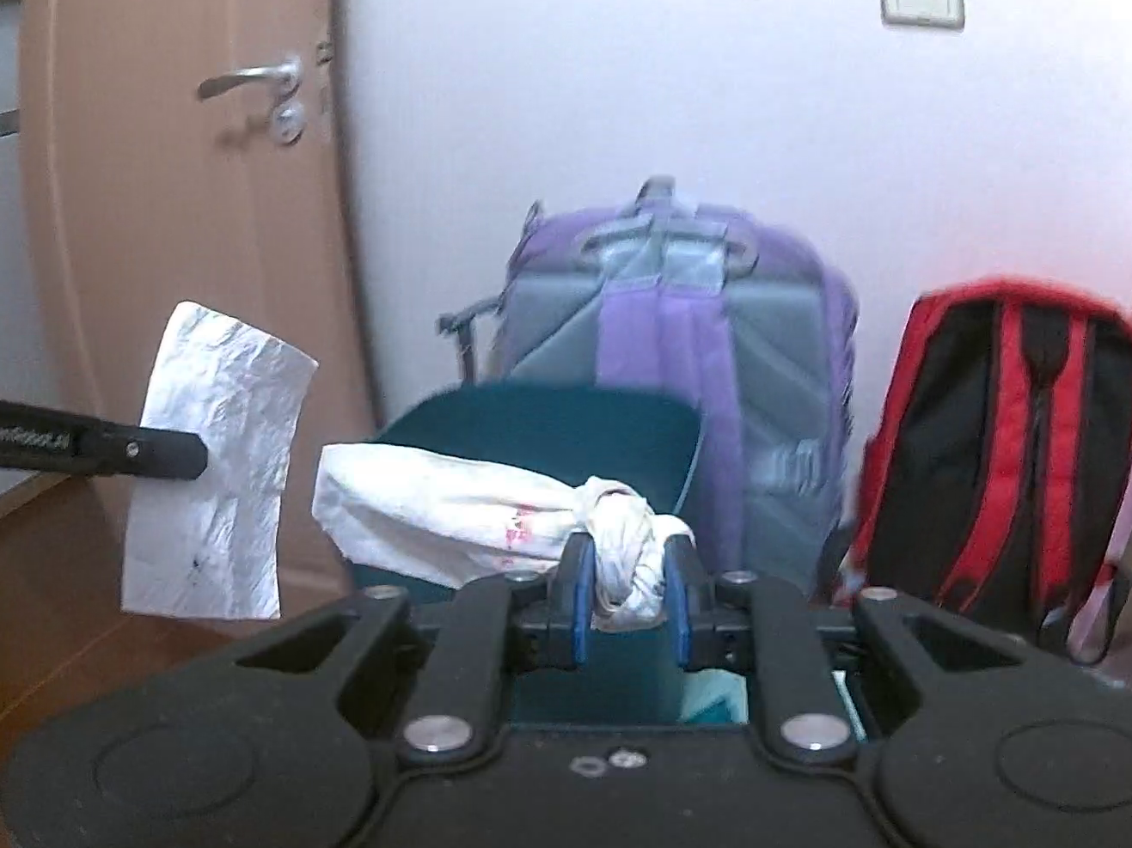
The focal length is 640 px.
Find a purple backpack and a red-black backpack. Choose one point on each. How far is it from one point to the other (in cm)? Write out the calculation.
Purple backpack: pixel (702, 305), depth ≈ 47.9 cm
Red-black backpack: pixel (998, 456), depth ≈ 51.1 cm
Offset across the image ≈ 30.3 cm
Depth offset = 51.1 - 47.9 = 3.2 cm
Total distance = √(offset across the image² + depth offset²) = √(30.3² + 3.2²) = 30.5 cm
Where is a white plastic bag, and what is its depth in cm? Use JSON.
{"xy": [406, 510], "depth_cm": 15.6}
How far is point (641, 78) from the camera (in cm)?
61.0
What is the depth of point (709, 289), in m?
0.48
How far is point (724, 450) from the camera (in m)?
0.50
